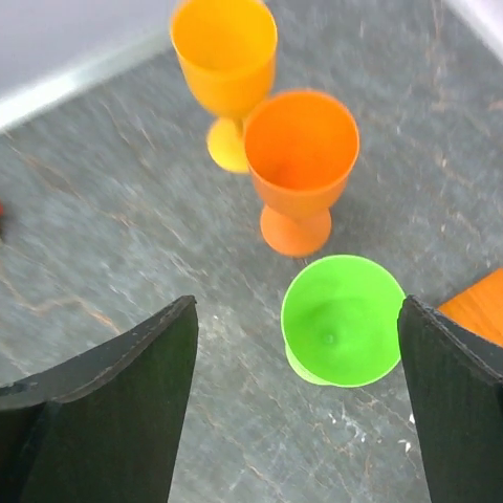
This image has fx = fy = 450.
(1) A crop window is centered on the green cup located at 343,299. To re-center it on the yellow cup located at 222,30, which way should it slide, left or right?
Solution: left
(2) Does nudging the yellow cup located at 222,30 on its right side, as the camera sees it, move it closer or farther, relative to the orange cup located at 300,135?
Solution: farther
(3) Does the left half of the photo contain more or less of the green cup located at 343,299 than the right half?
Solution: less
